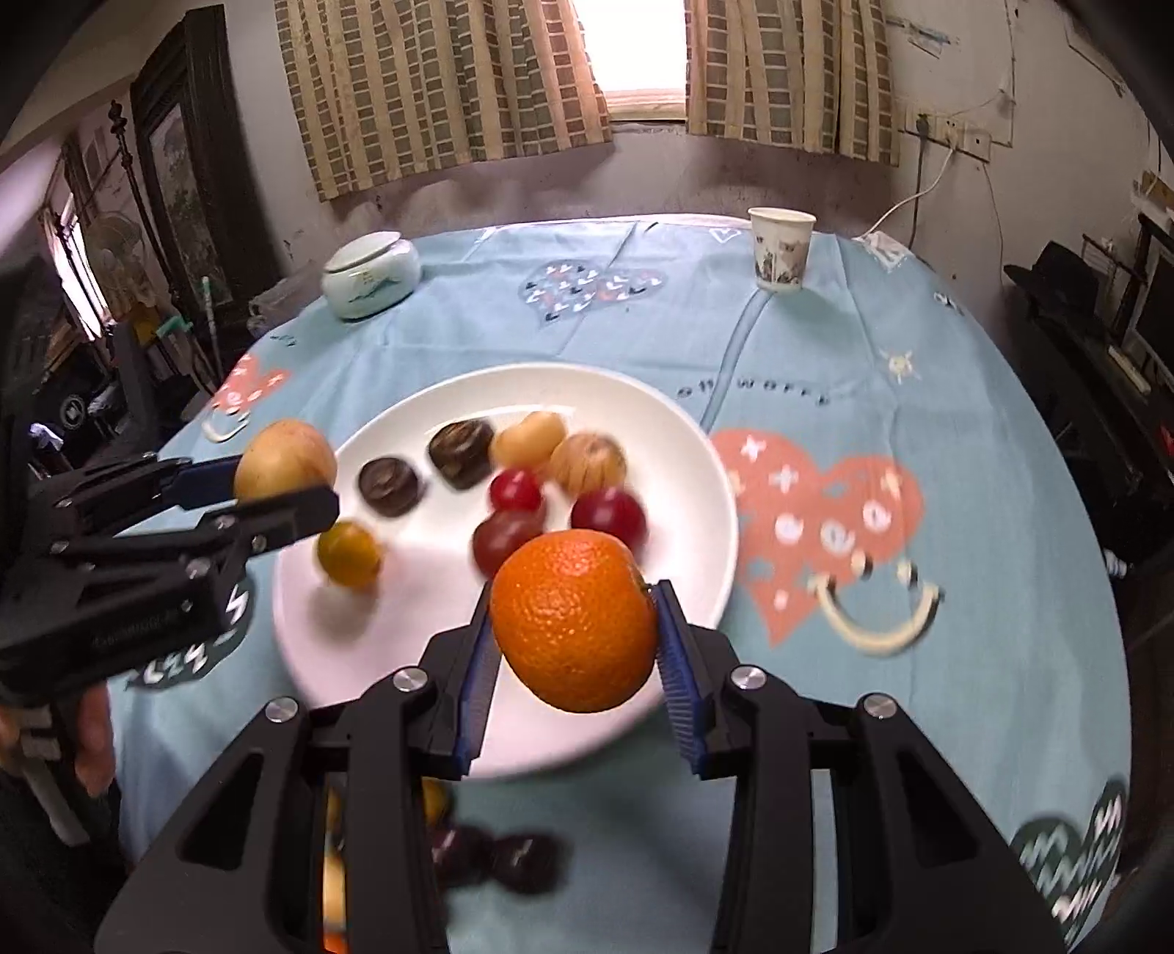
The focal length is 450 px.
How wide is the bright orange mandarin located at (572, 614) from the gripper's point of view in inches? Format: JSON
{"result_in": 1.4}

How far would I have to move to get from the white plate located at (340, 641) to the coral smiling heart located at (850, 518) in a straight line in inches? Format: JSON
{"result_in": 11.4}

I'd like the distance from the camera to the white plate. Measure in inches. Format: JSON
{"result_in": 8.2}

